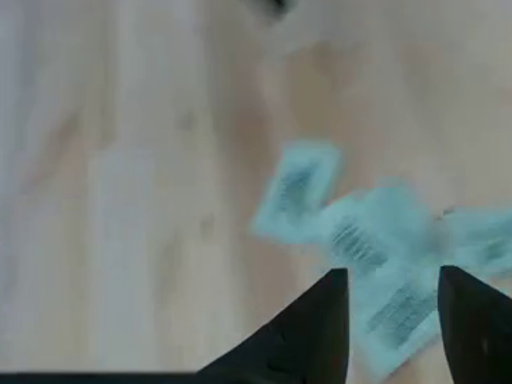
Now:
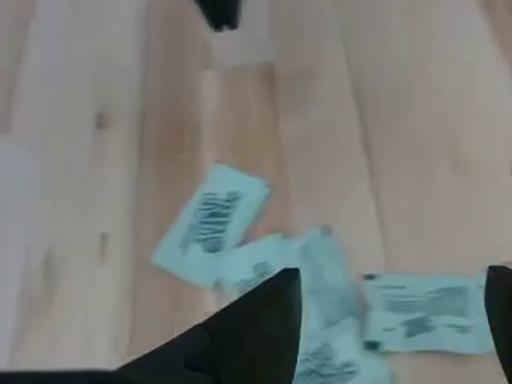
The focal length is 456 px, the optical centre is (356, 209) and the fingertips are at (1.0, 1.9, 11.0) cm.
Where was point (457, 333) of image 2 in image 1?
out of view
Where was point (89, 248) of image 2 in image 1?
[196, 231]
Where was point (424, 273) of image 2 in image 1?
[491, 206]
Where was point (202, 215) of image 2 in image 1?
[286, 186]
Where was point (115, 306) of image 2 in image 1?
[229, 274]
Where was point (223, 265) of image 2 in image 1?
[313, 225]
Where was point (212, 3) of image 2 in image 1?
out of view
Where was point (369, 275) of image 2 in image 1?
[445, 211]
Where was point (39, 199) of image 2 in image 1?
[151, 196]
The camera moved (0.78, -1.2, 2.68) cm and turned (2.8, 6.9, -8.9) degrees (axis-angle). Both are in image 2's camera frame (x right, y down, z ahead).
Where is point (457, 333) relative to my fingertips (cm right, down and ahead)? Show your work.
Match in image 1: out of view, so can't triangulate
Estimated depth ≈ 20.0 cm
Right of the camera = (x − centre x) × depth / focal length = (457 − 356) × 20.0 / 456 = 4.4 cm
Down from the camera = (y − centre y) × depth / focal length = (333 − 209) × 20.0 / 456 = 5.4 cm
From the fingertips = (right, down, depth) − fingertips = (4.4, 5.4, 20.0) − (1.0, 1.9, 11.0) = (3.4, 3.5, 9.0) cm
Between the fingers? no
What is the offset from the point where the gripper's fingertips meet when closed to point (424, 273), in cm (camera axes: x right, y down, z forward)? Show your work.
Match in image 1: (491, 206)
Lens distortion: small
Without the rotation = (491, 206) rotated by (-2.8, -6.9, 8.9) degrees = (431, 244)
Shift in y = 244 − 273 = -29 px
Pixels from centre = 244 − 209 = 35 px
Depth = (focal length × move down − pixels from centre × move ahead) / shift = (456 × (-1.2) − 35 × 2.68) / (-29) = (-547.2 − 93.8) / (-29) = -641 / (-29) = 22.1 cm
Right of the camera = (x − centre x) × depth / focal length = (424 − 356) × 22.1 / 456 = 3.3 cm
Down from the camera = (y − centre y) × depth / focal length = (273 − 209) × 22.1 / 456 = 3.1 cm
From the fingertips = (right, down, depth) − fingertips = (3.3, 3.1, 22.1) − (1.0, 1.9, 11.0) = (2.3, 1.2, 11.1) cm
Between the fingers? no
